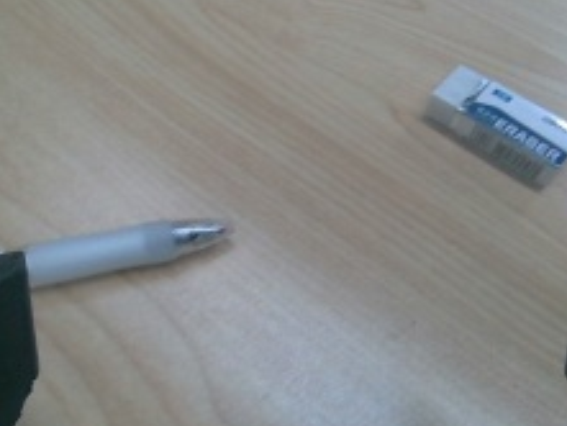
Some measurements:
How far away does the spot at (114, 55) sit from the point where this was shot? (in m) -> It's roughly 0.195 m from the lens.
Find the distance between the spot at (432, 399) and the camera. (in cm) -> Approximately 13.8 cm.
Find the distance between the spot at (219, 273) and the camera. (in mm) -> Close to 152 mm.
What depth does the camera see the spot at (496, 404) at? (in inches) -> Roughly 5.4 in.
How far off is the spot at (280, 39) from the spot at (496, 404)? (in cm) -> approx 13.7 cm
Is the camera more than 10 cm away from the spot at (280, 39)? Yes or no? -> yes
